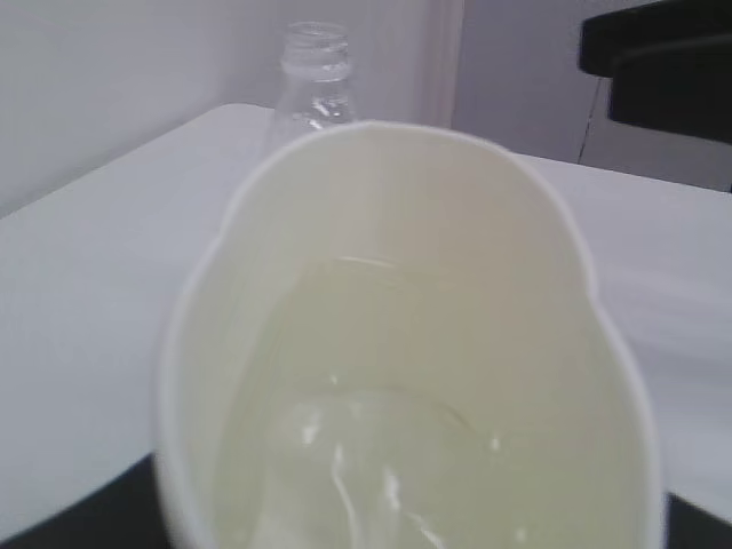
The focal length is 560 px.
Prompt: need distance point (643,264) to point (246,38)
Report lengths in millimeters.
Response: 498 millimeters

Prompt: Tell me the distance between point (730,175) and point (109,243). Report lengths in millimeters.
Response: 1673 millimeters

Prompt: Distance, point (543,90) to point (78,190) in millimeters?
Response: 1365 millimeters

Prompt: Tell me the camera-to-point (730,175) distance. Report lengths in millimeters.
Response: 1562 millimeters

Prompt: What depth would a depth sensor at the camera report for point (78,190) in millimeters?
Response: 462 millimeters

